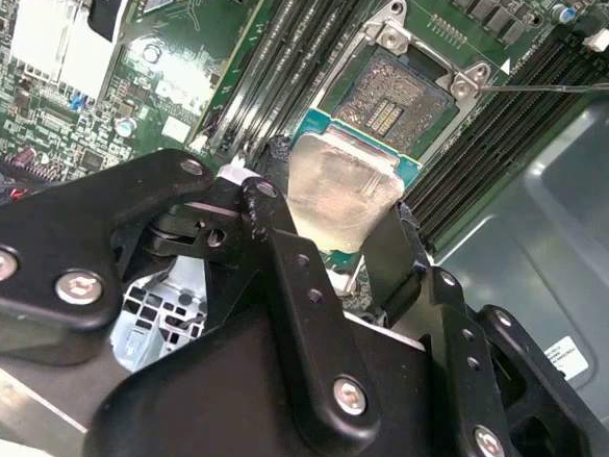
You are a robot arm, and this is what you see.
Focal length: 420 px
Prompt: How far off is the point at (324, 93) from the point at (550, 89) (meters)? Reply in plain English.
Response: I'd say 0.120 m.

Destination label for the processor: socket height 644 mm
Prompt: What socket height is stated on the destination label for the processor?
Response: The stated socket height is 644 mm.

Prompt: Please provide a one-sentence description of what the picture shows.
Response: A black robotic gripper holds a processor with a silver metal top near an open socket on a green circuit board, with rows of memory slots on either side.

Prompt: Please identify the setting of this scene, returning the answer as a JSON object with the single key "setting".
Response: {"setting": "inside an open computer or server chassis, above a green circuit board"}

